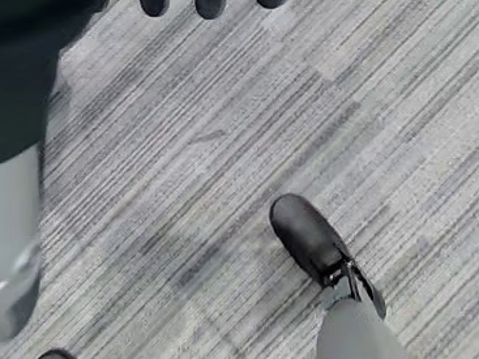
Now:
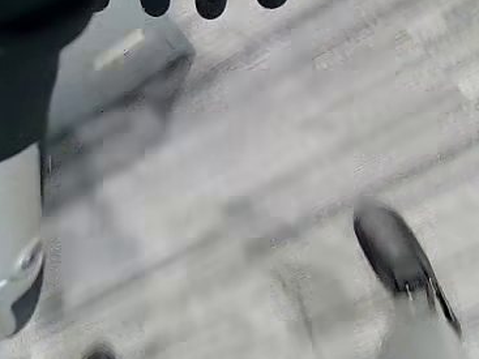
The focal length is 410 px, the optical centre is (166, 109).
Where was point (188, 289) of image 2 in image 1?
[123, 341]
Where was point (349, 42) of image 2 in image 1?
[218, 50]
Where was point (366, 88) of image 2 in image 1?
[243, 90]
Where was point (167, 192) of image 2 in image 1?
[79, 244]
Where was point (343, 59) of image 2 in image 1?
[217, 67]
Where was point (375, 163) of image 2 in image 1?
[268, 160]
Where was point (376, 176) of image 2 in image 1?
[272, 172]
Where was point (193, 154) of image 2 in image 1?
[97, 197]
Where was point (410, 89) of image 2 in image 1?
[281, 83]
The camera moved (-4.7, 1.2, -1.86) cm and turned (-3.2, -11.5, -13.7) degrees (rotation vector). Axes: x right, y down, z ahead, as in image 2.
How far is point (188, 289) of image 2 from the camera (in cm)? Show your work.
Same point in image 1: (123, 341)
Lens distortion: small
Corrected for the turn = (123, 341) rotated by (3.2, 11.5, 13.7) degrees = (156, 303)
Disparity in x = 156 - 188 = -32 px
Pixels from centre = 156 - 166 = -10 px
Depth = (focal length * move right - pixels from centre * move ahead) / disparity = (410 * (-4.7) - (-10) * (-1.86)) / (-32) = (-1927 - 18.6) / (-32) = -1945.6 / (-32) = 60.8 cm
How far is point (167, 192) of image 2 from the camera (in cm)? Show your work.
Same point in image 1: (79, 244)
Lens distortion: small
Corrected for the turn = (79, 244) rotated by (3.2, 11.5, 13.7) degrees = (137, 202)
Disparity in x = 137 - 167 = -30 px
Pixels from centre = 137 - 166 = -29 px
Depth = (focal length * move right - pixels from centre * move ahead) / disparity = (410 * (-4.7) - (-29) * (-1.86)) / (-30) = (-1927 - 53.94) / (-30) = -1980.94 / (-30) = 66.0 cm
